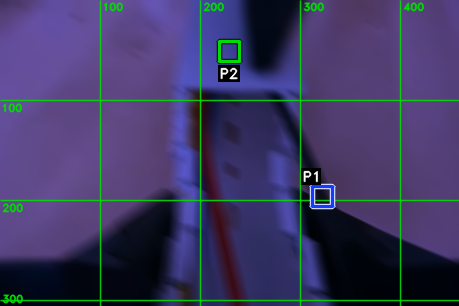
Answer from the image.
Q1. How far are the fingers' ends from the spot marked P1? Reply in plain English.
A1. Distance is 1.4 inches.

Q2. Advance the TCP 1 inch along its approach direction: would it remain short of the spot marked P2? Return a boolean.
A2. True

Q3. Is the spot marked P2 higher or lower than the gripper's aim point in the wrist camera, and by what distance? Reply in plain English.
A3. A correction of 2.3 inches up.

